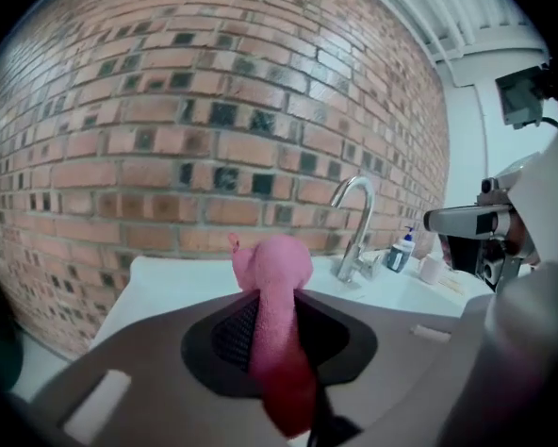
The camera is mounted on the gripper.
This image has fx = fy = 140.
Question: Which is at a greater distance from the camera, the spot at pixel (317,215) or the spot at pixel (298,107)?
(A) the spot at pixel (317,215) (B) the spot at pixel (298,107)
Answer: (A) the spot at pixel (317,215)

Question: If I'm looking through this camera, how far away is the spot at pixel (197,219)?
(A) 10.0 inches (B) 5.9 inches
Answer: (A) 10.0 inches

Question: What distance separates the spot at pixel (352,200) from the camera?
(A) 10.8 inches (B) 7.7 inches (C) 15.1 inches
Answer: (C) 15.1 inches

